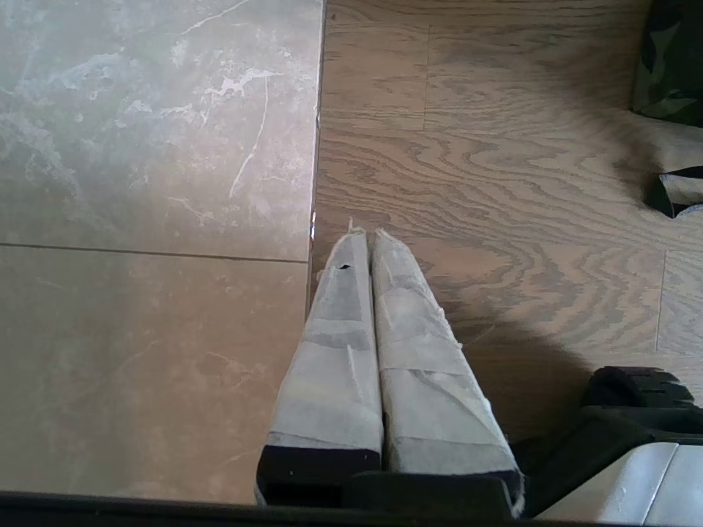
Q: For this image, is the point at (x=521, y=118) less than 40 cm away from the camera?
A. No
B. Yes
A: A
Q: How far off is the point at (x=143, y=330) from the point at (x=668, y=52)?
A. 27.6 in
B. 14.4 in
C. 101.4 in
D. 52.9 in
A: A
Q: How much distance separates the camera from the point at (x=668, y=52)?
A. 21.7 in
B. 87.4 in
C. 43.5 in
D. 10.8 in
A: A
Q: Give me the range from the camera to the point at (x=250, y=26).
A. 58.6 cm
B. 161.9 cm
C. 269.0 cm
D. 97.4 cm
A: A
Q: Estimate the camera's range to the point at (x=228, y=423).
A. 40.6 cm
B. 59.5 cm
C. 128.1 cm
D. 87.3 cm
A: B
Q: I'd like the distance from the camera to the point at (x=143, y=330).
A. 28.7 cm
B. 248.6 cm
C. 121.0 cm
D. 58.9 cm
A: D
